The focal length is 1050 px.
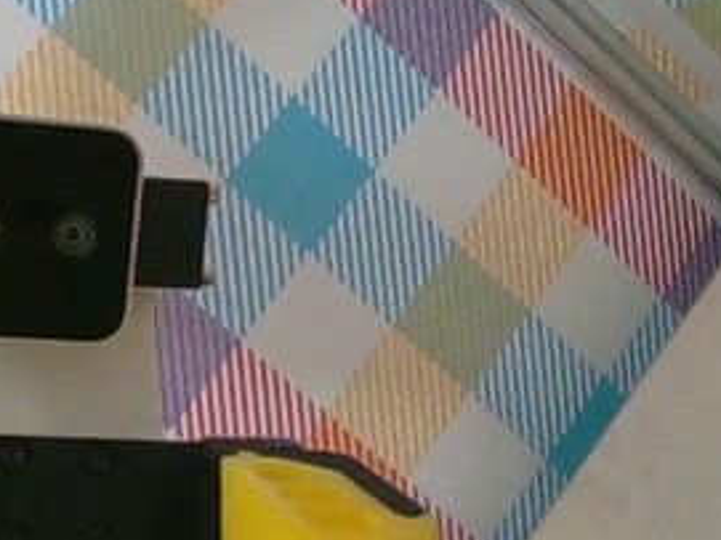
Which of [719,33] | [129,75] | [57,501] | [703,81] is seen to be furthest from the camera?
[703,81]

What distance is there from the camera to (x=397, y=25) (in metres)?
0.876

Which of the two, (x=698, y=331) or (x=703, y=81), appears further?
(x=703, y=81)

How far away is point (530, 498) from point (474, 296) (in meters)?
0.174

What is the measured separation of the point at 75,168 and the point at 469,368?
27.83 inches

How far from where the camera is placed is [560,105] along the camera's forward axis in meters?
0.926

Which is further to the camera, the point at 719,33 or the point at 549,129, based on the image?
the point at 549,129

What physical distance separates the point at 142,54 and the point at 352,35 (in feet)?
0.570

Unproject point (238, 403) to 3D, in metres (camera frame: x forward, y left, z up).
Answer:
(0.802, 0.096, -0.103)

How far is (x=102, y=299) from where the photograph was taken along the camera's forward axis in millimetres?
197

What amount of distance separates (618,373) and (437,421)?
0.563 ft

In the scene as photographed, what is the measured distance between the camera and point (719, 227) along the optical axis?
972 millimetres

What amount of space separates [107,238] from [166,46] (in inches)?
25.08

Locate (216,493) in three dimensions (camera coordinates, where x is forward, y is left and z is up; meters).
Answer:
(0.185, 0.026, -0.040)

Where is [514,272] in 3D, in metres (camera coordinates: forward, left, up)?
(0.899, -0.124, -0.003)

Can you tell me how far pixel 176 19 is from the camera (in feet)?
2.648

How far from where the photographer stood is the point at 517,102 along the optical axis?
91.1 cm

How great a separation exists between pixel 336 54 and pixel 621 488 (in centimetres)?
39.4

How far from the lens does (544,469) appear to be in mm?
896

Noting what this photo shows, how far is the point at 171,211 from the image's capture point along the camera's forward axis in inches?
7.98

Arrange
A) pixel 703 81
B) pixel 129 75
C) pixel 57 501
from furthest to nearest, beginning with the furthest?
pixel 703 81 > pixel 129 75 > pixel 57 501

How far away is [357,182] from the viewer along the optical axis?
85.3 cm

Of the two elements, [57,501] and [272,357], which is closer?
[57,501]
